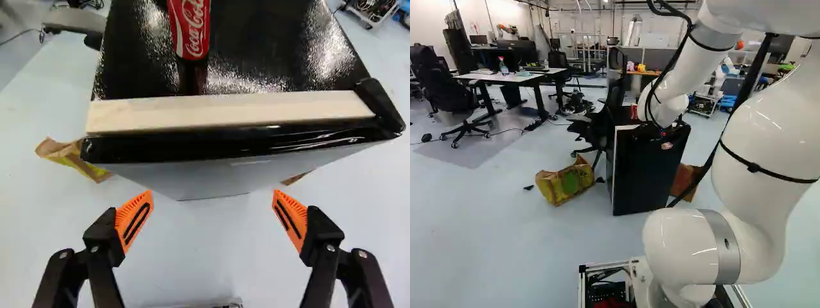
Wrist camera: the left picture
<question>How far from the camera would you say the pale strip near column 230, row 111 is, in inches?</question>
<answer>8.9 in</answer>
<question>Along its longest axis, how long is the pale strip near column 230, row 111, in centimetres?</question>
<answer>43.3 cm</answer>
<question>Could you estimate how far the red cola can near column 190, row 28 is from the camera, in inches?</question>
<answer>8.6 in</answer>
